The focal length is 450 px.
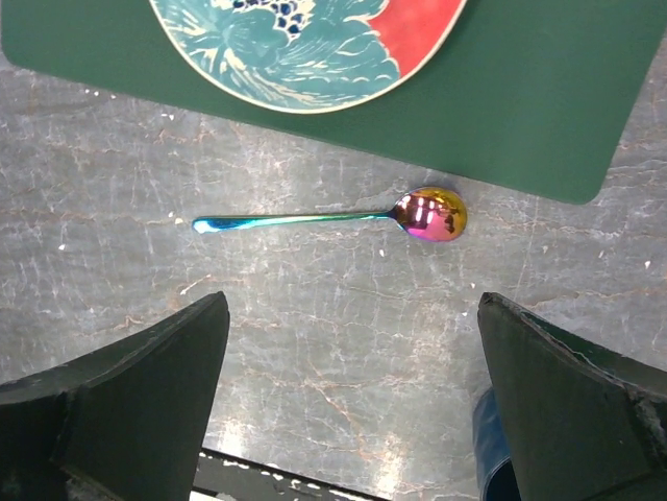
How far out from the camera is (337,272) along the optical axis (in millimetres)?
352

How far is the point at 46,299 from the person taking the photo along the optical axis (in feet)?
1.335

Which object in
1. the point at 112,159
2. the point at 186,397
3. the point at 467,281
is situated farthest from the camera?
the point at 112,159

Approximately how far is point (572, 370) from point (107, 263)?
0.384 m

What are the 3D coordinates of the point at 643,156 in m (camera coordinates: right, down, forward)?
(0.210, -0.064, 0.291)

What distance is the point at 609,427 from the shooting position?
0.070 meters

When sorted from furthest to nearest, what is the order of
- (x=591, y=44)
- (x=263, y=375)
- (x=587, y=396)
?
(x=263, y=375), (x=591, y=44), (x=587, y=396)

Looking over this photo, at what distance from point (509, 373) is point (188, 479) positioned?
8.7 centimetres

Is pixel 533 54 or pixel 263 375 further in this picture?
pixel 263 375

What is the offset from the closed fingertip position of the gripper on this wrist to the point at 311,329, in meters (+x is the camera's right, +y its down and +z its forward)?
(-0.024, 0.047, 0.220)

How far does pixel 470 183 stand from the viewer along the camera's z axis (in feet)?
1.038

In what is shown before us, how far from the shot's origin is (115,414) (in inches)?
3.23

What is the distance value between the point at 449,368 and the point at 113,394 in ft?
1.034

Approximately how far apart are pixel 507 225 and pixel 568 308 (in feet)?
0.262

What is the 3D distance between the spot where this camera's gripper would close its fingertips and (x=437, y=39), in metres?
0.196

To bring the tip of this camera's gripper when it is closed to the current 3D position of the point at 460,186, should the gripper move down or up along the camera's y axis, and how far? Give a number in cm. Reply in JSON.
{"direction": "up", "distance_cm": 6.3}

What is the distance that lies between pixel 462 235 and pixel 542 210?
5.9cm

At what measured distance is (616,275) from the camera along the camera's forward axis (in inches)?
12.41

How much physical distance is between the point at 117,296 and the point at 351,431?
23.2 cm

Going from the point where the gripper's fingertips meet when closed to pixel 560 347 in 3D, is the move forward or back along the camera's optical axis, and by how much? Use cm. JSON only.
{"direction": "back", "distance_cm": 5.6}

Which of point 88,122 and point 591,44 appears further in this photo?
point 88,122

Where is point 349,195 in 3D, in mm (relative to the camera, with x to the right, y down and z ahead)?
(13, -40, 334)

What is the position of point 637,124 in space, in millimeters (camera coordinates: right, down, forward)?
(202, -84, 287)

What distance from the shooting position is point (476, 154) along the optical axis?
30.9cm

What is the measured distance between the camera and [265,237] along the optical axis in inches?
13.97

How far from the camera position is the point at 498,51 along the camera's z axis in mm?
289
